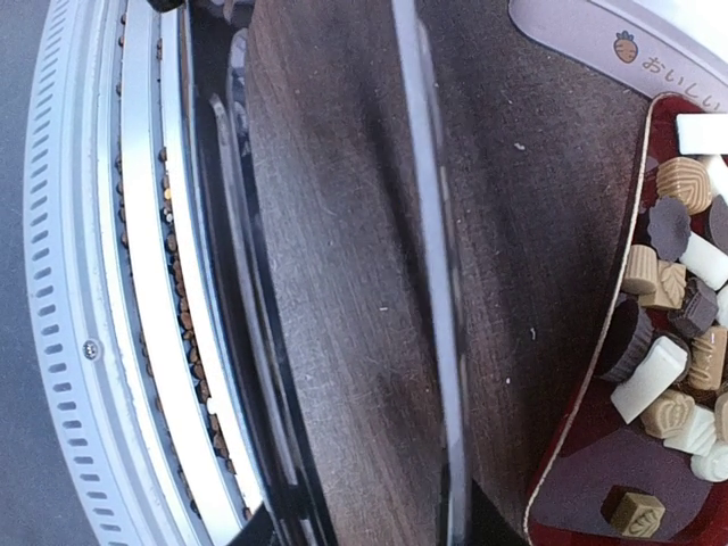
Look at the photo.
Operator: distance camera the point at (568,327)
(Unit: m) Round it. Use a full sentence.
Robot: In this image, the depth of the point at (568,327) is roughly 0.16 metres.
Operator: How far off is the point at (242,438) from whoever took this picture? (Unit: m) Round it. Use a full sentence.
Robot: The point at (242,438) sits 0.16 metres from the camera.
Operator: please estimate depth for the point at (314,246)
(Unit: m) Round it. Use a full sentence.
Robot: From the lens, the point at (314,246) is about 0.17 metres away.
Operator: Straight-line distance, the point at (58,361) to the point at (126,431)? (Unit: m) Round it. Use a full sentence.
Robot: Going straight from the point at (58,361) to the point at (126,431) covers 0.06 metres.
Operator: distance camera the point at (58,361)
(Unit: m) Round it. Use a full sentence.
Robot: From the lens, the point at (58,361) is about 0.16 metres away.
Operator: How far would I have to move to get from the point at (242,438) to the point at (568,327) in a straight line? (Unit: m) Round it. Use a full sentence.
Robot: Going straight from the point at (242,438) to the point at (568,327) covers 0.16 metres.
